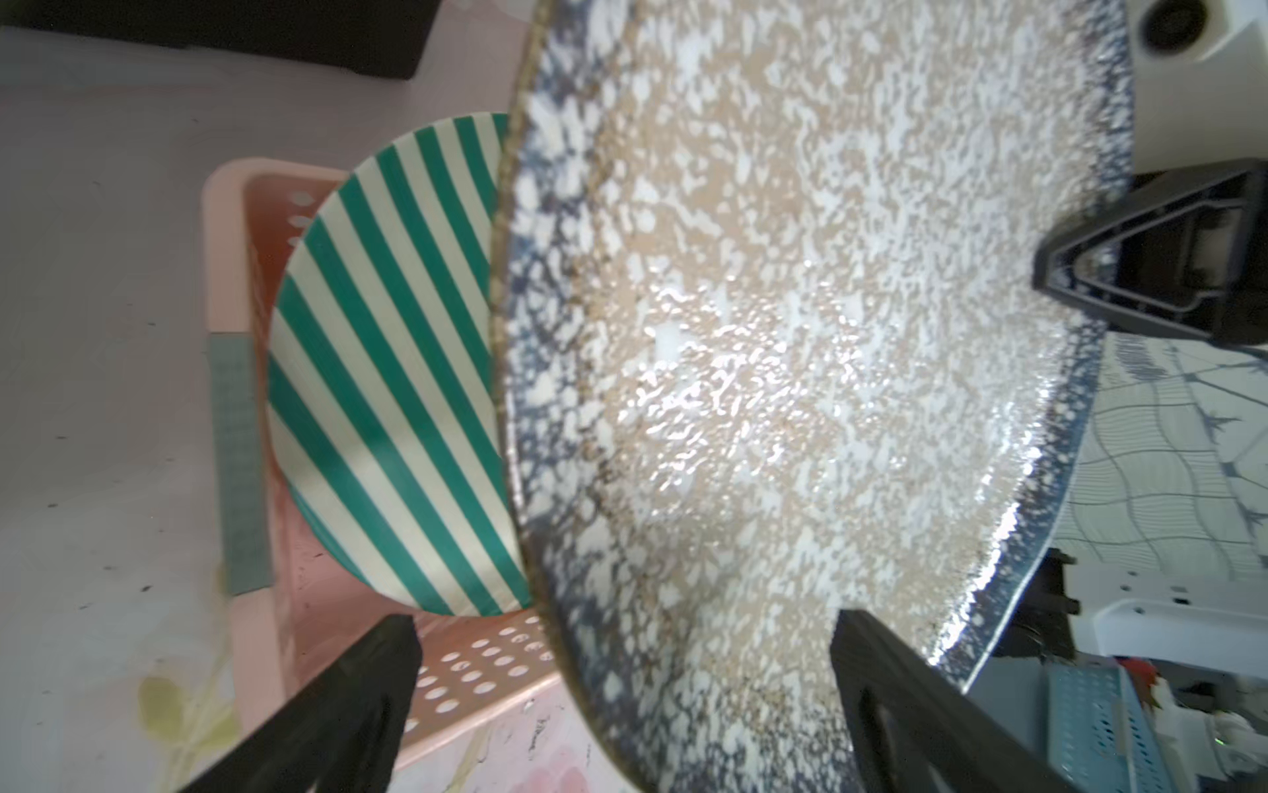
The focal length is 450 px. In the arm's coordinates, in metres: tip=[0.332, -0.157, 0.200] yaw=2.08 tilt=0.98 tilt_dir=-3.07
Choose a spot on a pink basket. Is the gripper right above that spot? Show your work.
Pink basket: at (464, 686)
Where the gripper would land: (626, 638)
Gap right in the picture: about 0.001 m
Gap up in the picture: about -0.028 m
Picture right, in the arm's axes = (cos(yaw), sin(yaw)) = (cos(2.08), sin(2.08)) = (-0.487, 0.873)
Picture up, in the arm's axes = (-sin(yaw), cos(yaw)) = (-0.873, -0.487)
Move = gap right * picture right + gap up * picture up = 0.001 * (-0.487, 0.873) + (-0.028) * (-0.873, -0.487) = (0.024, 0.015) m
New position = tip + move = (0.332, -0.157) + (0.024, 0.015) = (0.356, -0.142) m
Length of the move = sqrt(0.024^2 + 0.015^2) = 0.028 m
Lined up (within 0.02 m)? 0.028 >= 0.02, so no
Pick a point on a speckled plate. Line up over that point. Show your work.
Speckled plate: at (794, 384)
Where the gripper would land: (626, 638)
Gap right in the picture: about 0.036 m
Gap up in the picture: about 0.054 m
Picture right, in the arm's axes = (cos(yaw), sin(yaw)) = (cos(2.08), sin(2.08)) = (-0.487, 0.873)
Picture up, in the arm's axes = (-sin(yaw), cos(yaw)) = (-0.873, -0.487)
Move = gap right * picture right + gap up * picture up = 0.036 * (-0.487, 0.873) + 0.054 * (-0.873, -0.487) = (-0.065, 0.005) m
New position = tip + move = (0.332, -0.157) + (-0.065, 0.005) = (0.267, -0.152) m
Length of the move = sqrt((-0.065)^2 + 0.005^2) = 0.065 m
Lined up before the move (within 0.02 m)? 0.065 >= 0.02, so no
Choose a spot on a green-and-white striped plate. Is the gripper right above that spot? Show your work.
Green-and-white striped plate: at (380, 406)
Where the gripper would land: (626, 638)
Gap right in the picture: about -0.050 m
Gap up in the picture: about 0.079 m
Picture right, in the arm's axes = (cos(yaw), sin(yaw)) = (cos(2.08), sin(2.08)) = (-0.487, 0.873)
Picture up, in the arm's axes = (-sin(yaw), cos(yaw)) = (-0.873, -0.487)
Move = gap right * picture right + gap up * picture up = -0.050 * (-0.487, 0.873) + 0.079 * (-0.873, -0.487) = (-0.045, -0.082) m
New position = tip + move = (0.332, -0.157) + (-0.045, -0.082) = (0.287, -0.239) m
Length of the move = sqrt((-0.045)^2 + (-0.082)^2) = 0.094 m
Lined up (within 0.02 m)? 0.094 >= 0.02, so no
